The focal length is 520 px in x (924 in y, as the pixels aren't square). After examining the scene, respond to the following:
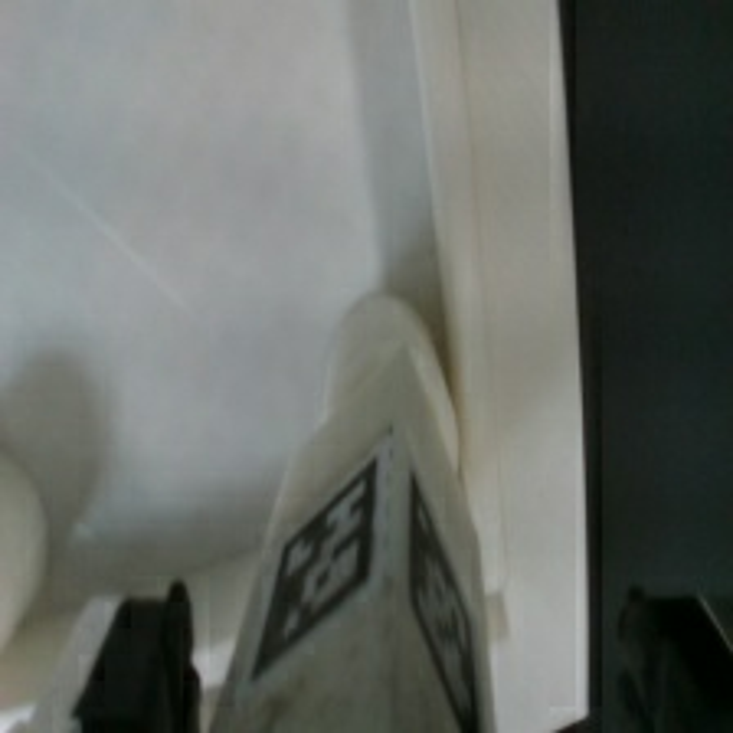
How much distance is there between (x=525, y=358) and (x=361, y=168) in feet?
0.161

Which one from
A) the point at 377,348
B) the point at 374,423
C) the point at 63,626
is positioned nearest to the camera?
the point at 374,423

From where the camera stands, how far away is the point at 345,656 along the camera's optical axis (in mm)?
64

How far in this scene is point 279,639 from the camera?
0.076 m

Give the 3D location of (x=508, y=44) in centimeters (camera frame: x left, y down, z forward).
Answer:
(-2.8, -3.7, 10.7)

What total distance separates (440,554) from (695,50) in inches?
4.34

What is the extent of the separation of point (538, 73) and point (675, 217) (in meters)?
0.062

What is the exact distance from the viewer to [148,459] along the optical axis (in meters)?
0.143

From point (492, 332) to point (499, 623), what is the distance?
4.5 centimetres

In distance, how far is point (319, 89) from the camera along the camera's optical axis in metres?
0.130

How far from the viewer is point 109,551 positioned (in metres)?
0.146

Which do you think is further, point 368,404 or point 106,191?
point 106,191

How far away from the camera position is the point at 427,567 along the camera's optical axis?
7.7 cm

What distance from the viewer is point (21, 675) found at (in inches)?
5.24

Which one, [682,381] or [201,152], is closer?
[201,152]

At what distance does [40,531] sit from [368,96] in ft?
0.357

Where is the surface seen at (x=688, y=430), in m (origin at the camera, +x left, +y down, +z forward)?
(-0.095, 0.012, 0.155)

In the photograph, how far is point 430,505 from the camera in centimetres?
8.9

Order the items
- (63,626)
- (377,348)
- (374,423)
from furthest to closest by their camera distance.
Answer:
(63,626), (377,348), (374,423)

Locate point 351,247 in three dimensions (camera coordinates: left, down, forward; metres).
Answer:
(0.005, -0.017, 0.137)

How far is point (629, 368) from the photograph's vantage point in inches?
5.93

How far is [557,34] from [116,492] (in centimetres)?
12.9

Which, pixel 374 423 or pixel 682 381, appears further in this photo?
pixel 682 381
